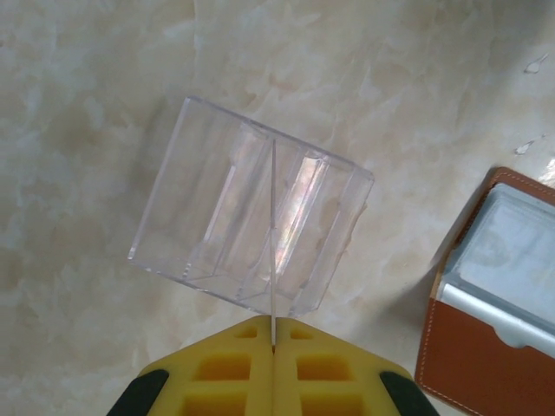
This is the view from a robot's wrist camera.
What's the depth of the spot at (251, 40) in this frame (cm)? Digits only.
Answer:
24.1
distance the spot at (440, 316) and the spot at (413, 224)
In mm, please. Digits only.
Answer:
61
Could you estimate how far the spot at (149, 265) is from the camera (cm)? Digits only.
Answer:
26.4
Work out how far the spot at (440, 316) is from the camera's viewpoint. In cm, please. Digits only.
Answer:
21.1
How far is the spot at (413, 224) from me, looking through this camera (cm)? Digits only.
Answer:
23.2
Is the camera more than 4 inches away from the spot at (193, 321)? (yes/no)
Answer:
Yes.
